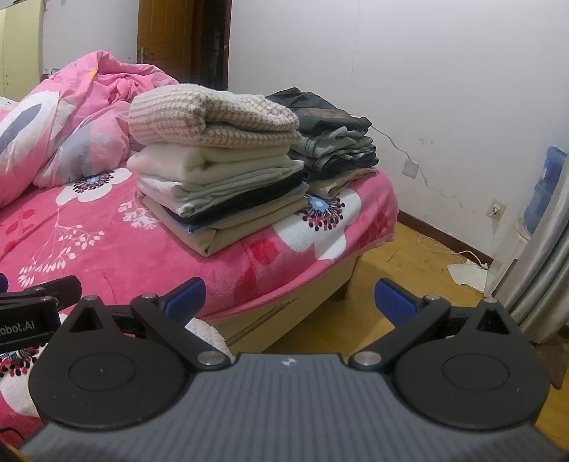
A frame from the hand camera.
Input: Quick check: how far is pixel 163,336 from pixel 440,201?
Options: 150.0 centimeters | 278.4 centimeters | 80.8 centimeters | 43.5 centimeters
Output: 150.0 centimeters
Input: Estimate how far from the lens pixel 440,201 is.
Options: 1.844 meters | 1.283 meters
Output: 1.283 meters
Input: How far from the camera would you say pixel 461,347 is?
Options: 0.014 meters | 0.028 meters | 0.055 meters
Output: 0.055 meters
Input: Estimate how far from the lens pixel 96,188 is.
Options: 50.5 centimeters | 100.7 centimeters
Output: 50.5 centimeters
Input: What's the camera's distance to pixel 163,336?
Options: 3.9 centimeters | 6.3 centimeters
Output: 6.3 centimeters
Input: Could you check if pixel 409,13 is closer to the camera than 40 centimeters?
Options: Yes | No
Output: No
